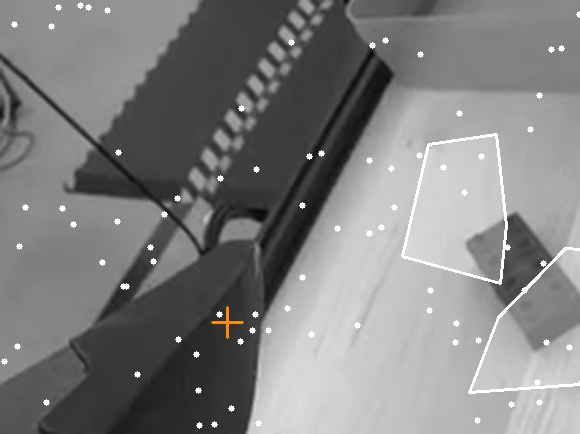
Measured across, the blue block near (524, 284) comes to 4 cm.
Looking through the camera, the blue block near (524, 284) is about 39 cm away.
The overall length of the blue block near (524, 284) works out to 6 cm.
